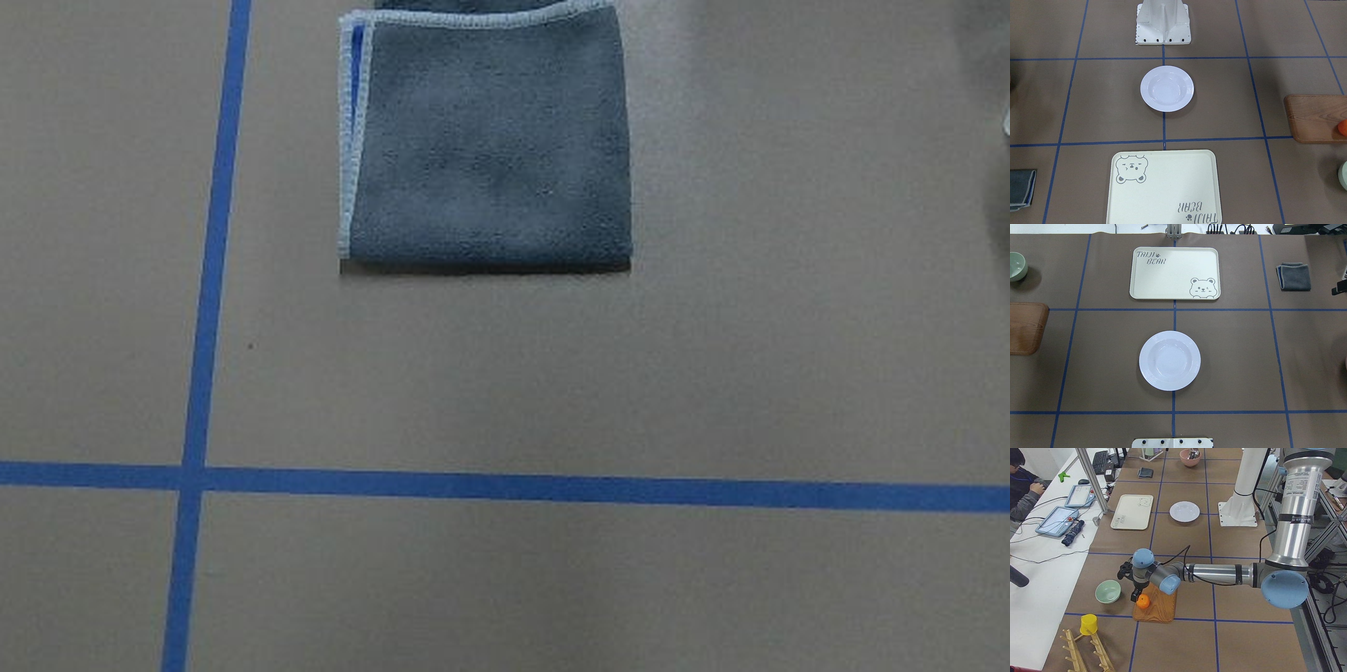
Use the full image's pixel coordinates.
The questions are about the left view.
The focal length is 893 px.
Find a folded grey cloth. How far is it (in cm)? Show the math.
Pixel: (486, 130)
Edge pixels: (340, 121), (626, 121)
Size in the image = 626 − 340 = 286 px
Real size ≈ 12.6 cm
Distance from the camera = focal length × real size ÷ size in the image = 893 × 12.6 ÷ 286 = 39.3 cm
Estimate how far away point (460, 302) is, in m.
0.383
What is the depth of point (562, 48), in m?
0.391
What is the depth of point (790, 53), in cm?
39.1
